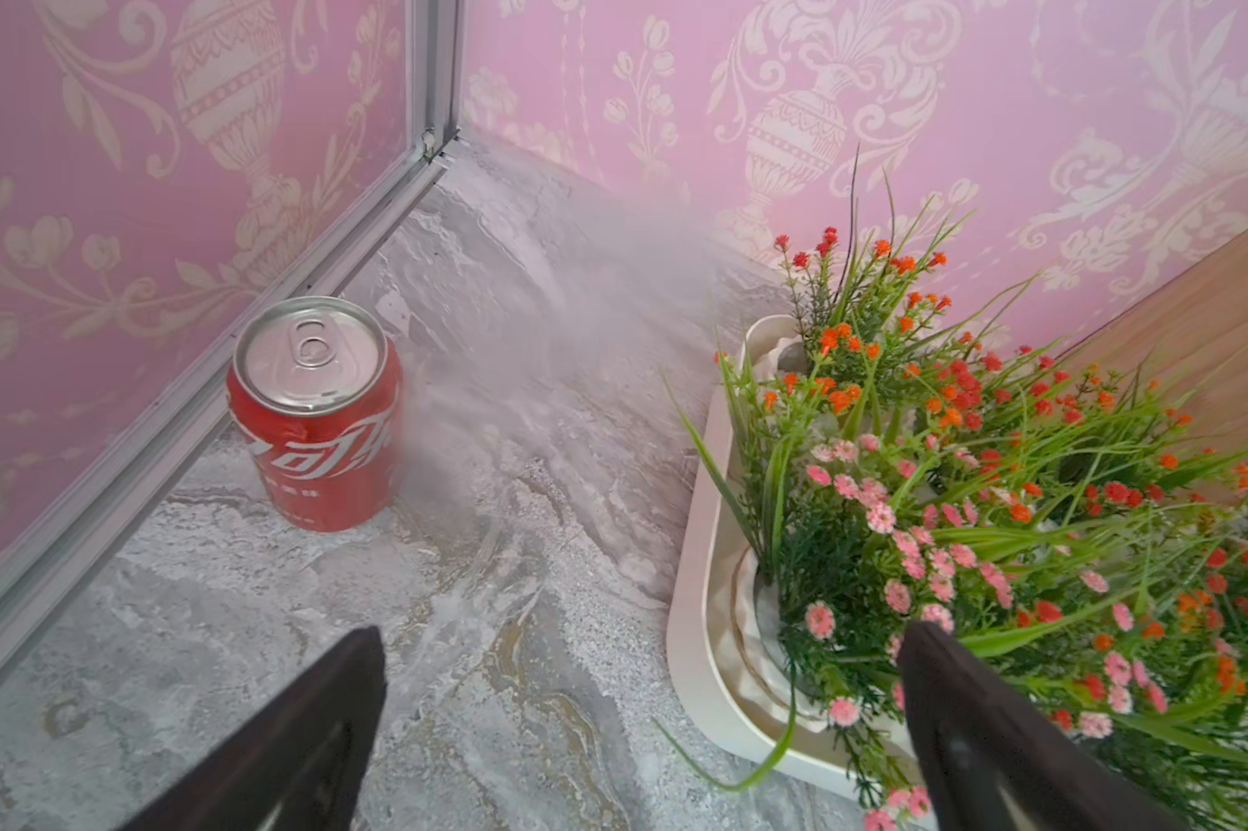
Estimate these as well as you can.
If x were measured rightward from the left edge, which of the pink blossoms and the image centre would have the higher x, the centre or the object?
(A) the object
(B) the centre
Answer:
(A)
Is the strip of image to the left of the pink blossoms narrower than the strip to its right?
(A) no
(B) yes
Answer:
(A)
